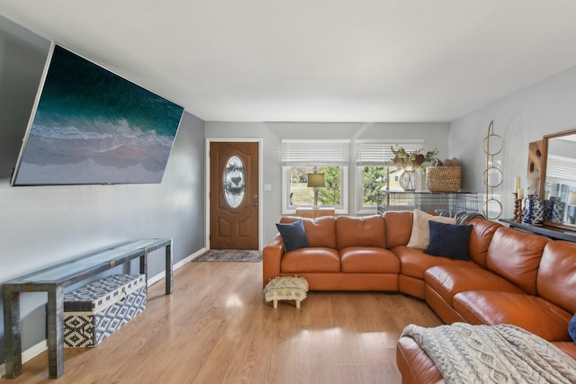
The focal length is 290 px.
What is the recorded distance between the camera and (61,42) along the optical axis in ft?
7.77

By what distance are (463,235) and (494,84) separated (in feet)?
5.71

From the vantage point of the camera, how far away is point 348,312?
115 inches

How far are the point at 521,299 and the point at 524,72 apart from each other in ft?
7.34

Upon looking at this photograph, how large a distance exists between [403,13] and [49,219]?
3.02 meters

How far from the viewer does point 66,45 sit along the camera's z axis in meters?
2.43

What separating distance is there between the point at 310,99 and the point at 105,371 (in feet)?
11.4

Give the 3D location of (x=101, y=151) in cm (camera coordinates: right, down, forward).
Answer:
(-161, -35, 251)

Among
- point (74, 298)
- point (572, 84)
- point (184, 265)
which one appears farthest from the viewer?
point (184, 265)

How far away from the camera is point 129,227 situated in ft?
10.9

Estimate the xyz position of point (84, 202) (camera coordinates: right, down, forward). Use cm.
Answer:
(-188, 10, 268)

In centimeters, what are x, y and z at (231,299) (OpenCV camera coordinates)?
(-63, 120, 324)

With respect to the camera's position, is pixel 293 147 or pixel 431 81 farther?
pixel 293 147

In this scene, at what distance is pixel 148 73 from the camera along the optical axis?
303 centimetres

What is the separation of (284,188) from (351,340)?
3.42 m

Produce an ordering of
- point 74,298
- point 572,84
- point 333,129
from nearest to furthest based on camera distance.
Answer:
point 74,298 < point 572,84 < point 333,129

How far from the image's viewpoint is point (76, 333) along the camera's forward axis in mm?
2326

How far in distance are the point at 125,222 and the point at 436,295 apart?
10.9ft

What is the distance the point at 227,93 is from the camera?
364 cm

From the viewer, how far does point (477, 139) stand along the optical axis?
443cm

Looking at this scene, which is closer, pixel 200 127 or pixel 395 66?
pixel 395 66

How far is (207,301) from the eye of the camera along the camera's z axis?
10.5 feet

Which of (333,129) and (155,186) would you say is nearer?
(155,186)
